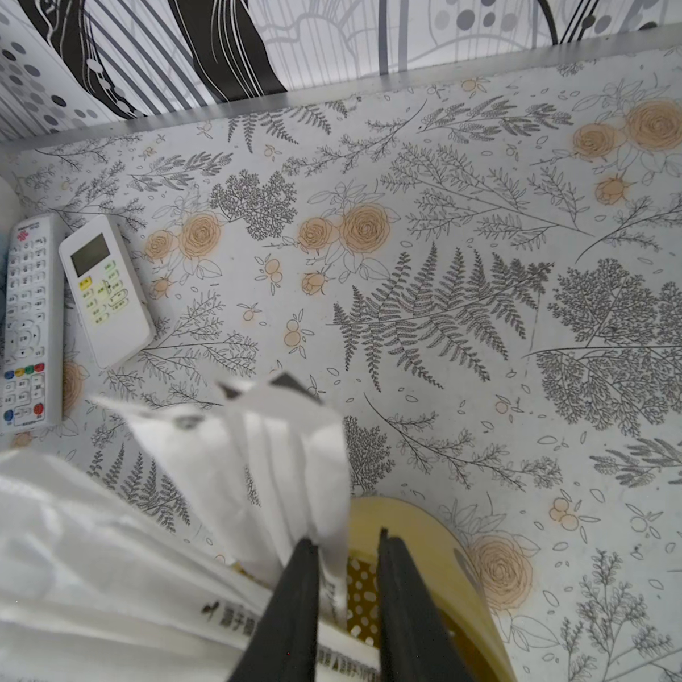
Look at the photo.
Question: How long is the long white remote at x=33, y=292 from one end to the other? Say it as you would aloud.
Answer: eighteen centimetres

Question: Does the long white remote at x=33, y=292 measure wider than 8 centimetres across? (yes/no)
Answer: no

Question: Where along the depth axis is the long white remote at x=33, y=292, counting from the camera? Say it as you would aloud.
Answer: thirty-three centimetres

